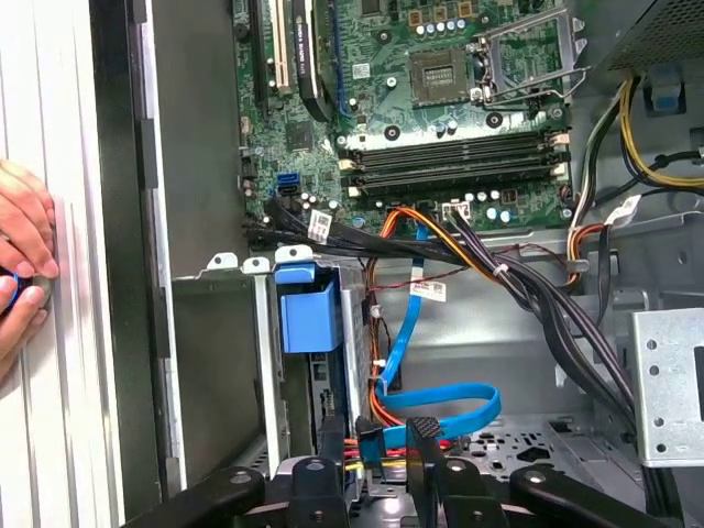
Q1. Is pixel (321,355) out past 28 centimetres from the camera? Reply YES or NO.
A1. NO.

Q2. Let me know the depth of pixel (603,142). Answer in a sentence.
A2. It's 31.4 centimetres away.

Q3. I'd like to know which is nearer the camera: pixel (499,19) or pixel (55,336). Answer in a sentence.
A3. That would be pixel (499,19).

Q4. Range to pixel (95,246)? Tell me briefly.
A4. Somewhere near 39.1 centimetres.

